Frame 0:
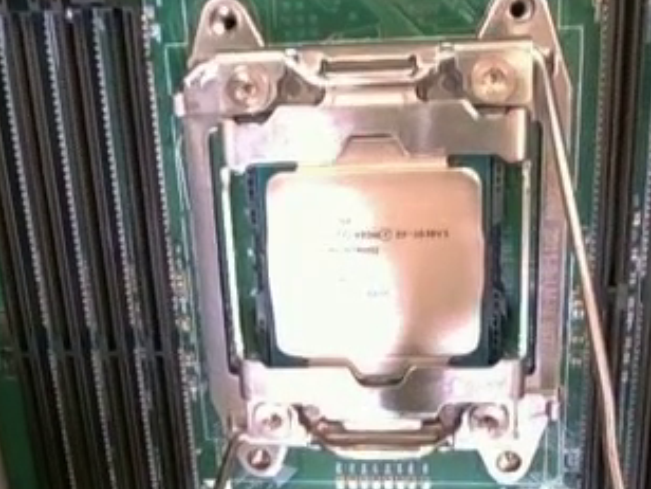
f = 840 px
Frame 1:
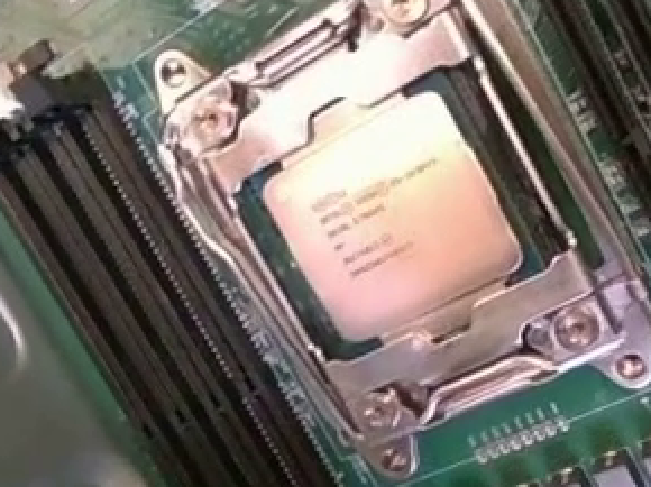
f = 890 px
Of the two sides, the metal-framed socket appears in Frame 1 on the right.
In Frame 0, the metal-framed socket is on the left.
